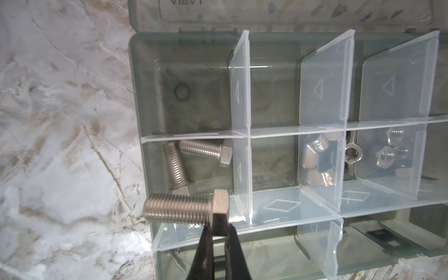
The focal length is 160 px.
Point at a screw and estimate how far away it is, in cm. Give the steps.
Position in the image: (203, 148)
Endpoints: (188, 153), (232, 153)
Apparent size = 232 - 188 = 44 px
Actual size: about 4.1 cm
Distance = focal length * actual size / apparent size = 160 * 4.1 / 44 = 14.9 cm
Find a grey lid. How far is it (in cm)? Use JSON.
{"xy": [162, 15], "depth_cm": 14.6}
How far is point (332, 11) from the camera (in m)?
0.16
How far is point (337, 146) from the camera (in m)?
0.12
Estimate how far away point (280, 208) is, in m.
0.14
